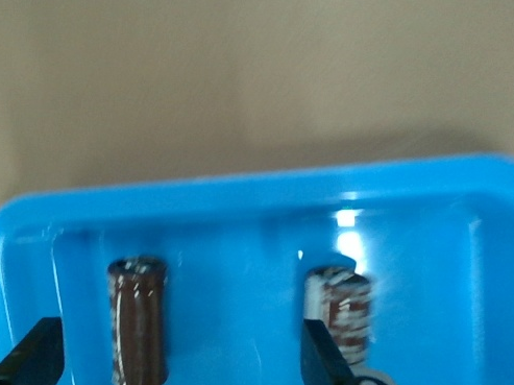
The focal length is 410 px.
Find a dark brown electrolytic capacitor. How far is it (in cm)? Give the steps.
Position in the image: (139, 325)
Opposite edges: (112, 325), (163, 324)
Apparent size = √((163 - 112)² + (325 - 324)²) = 51 px
True size ≈ 2.4 cm
Depth = focal length × true size / apparent size = 410 × 2.4 / 51 = 19.3 cm
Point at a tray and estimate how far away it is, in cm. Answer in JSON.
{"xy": [236, 205], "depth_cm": 17.1}
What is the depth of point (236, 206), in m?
0.171
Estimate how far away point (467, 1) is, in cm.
17.4
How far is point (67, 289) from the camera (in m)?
0.223
